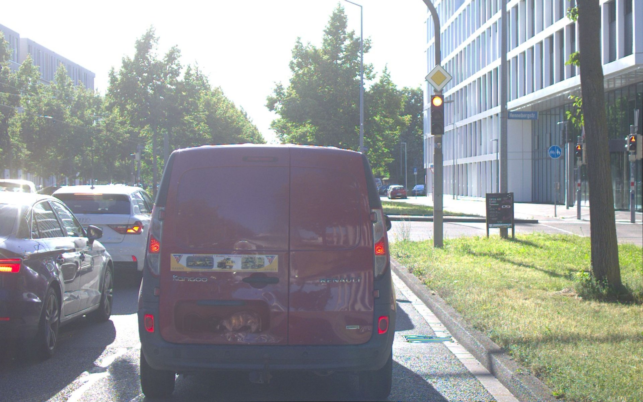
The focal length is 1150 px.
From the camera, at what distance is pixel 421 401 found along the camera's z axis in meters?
8.09

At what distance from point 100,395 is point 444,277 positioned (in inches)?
357

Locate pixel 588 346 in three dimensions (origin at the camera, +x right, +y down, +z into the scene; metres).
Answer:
(2.29, 1.26, 9.77)

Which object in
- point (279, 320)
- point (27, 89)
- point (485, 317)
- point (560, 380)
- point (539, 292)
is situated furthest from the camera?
point (27, 89)

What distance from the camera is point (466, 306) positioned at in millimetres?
13013

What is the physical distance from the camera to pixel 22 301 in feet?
29.8

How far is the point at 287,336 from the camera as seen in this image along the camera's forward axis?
24.5 ft

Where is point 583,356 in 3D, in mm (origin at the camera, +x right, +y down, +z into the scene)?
(2124, 1277, 9234)

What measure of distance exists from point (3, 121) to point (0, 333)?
6509 cm

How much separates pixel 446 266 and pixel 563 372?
9.94 m

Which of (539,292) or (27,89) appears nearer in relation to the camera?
(539,292)

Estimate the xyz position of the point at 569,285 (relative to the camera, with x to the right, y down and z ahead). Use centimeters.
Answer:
(336, 118, 1538)

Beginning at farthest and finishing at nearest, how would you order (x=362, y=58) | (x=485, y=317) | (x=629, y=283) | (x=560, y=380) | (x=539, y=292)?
1. (x=362, y=58)
2. (x=629, y=283)
3. (x=539, y=292)
4. (x=485, y=317)
5. (x=560, y=380)

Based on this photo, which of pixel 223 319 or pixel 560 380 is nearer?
pixel 223 319

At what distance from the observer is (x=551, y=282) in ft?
53.8

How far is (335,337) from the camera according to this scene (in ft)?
24.6

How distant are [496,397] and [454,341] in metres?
3.04

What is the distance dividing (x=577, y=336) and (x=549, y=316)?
5.41 ft

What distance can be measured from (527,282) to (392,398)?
8.70 meters

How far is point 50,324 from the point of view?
31.0ft

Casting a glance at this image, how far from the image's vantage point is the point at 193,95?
2689 inches

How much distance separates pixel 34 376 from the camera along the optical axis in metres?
8.98

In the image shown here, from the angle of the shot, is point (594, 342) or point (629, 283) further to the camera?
point (629, 283)
